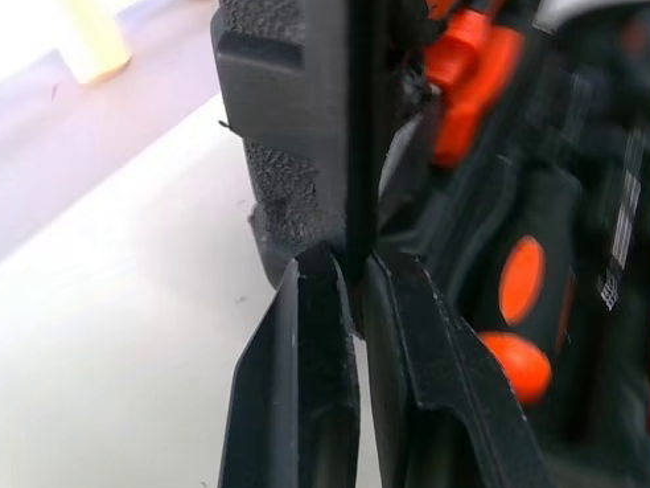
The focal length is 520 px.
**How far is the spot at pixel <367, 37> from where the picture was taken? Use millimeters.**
The depth is 75 millimeters.

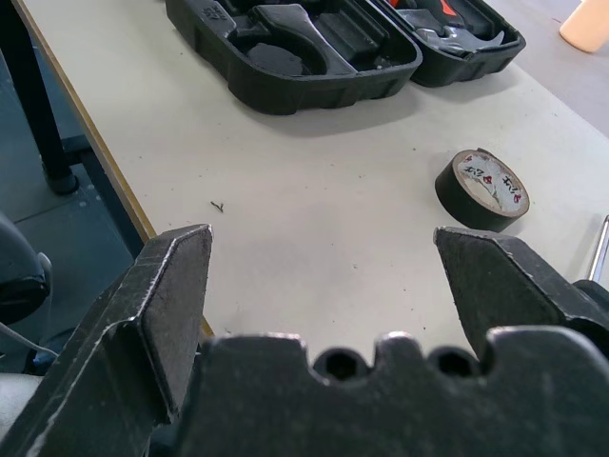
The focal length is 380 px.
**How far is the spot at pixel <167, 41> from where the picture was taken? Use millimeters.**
The depth is 235 millimeters.

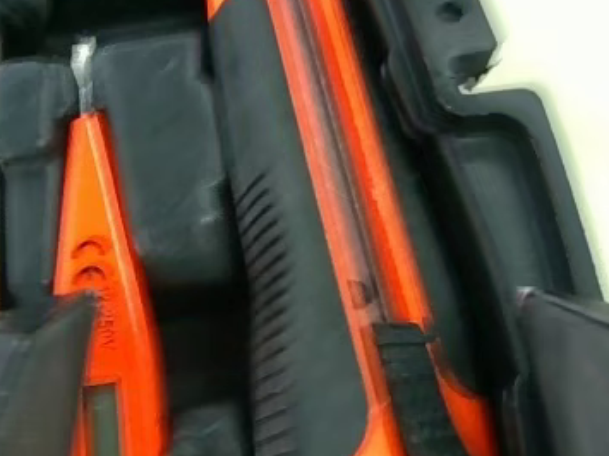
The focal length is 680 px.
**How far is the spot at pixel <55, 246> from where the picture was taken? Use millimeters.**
The depth is 118 millimeters.

